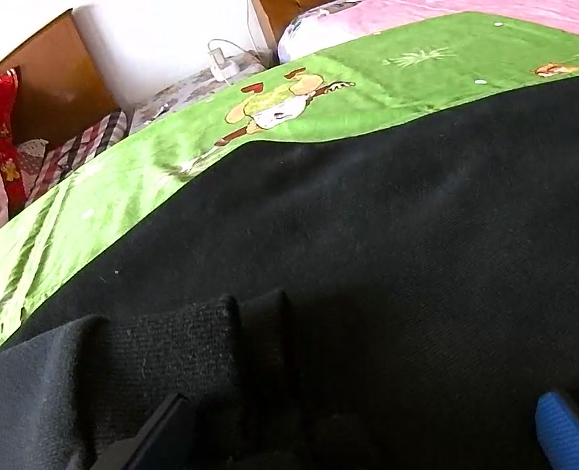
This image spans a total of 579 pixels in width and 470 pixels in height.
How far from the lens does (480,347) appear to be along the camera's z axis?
0.116 m

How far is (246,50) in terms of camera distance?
1449 millimetres

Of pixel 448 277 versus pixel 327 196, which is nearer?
pixel 448 277

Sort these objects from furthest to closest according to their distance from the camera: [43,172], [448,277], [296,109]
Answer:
[43,172] → [296,109] → [448,277]

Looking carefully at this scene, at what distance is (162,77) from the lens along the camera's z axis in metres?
1.443

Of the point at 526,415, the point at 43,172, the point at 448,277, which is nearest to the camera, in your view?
the point at 526,415

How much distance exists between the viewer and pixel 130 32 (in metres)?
1.310

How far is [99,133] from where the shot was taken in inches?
50.44

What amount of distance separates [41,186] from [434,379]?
4.452 ft

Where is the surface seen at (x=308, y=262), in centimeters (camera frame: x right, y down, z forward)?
(0.8, 1.1, 17.0)

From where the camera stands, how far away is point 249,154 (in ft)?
0.779

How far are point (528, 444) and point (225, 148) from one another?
29.6cm

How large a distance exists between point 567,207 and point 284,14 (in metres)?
1.406

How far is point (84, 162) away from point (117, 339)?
46.91 inches

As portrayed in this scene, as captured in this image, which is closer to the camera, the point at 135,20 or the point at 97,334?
the point at 97,334

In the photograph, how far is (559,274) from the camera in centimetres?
12.1

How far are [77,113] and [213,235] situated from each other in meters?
1.483

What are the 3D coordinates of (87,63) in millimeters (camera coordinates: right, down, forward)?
(-764, -641, 1292)

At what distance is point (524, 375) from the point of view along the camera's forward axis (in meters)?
0.103

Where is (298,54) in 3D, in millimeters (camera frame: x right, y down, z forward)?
(7, -526, 1120)

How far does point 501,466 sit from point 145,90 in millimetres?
1621

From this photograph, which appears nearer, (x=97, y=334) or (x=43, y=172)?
(x=97, y=334)

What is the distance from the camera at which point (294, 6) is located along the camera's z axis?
4.235 feet
